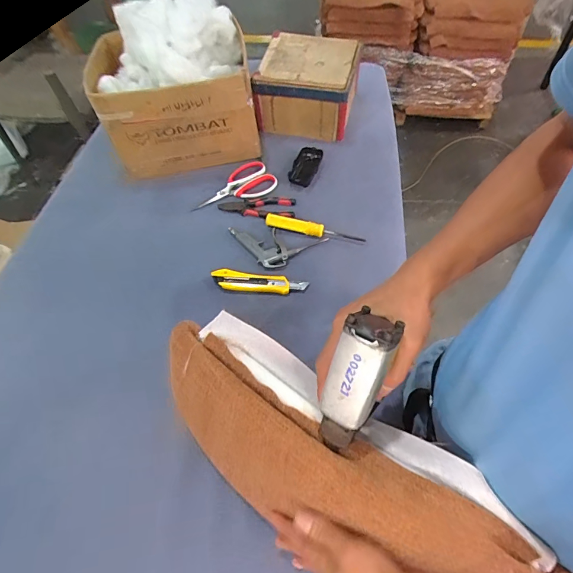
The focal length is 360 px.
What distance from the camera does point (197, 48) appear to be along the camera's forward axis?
0.715 m

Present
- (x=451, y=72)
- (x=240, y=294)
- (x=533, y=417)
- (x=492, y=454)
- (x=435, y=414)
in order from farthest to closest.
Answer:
(x=451, y=72)
(x=240, y=294)
(x=435, y=414)
(x=492, y=454)
(x=533, y=417)

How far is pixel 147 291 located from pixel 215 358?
470 millimetres

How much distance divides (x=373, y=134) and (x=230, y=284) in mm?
540

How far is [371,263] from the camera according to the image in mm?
678

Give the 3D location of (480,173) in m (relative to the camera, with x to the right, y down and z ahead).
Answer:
(0.997, -0.579, 1.812)

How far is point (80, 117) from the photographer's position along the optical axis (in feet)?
5.884

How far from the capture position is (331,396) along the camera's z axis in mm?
300

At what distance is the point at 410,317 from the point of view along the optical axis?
1.018ft

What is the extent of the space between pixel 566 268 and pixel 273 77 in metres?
0.751

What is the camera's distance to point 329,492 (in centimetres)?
32.9

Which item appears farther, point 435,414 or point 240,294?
point 240,294

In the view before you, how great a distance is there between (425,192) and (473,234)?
5.164ft

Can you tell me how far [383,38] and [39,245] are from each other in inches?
59.78

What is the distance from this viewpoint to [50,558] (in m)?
0.783

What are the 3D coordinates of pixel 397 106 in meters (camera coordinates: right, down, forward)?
(0.562, -0.907, 1.789)

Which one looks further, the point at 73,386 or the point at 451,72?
the point at 451,72

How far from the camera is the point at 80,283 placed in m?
0.781

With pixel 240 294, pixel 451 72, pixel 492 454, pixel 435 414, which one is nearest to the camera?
pixel 492 454

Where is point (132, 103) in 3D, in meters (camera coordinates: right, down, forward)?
(-0.289, -0.344, 0.693)

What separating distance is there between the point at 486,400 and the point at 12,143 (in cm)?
269.7

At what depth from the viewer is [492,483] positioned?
298 mm

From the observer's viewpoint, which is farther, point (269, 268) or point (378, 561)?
point (269, 268)
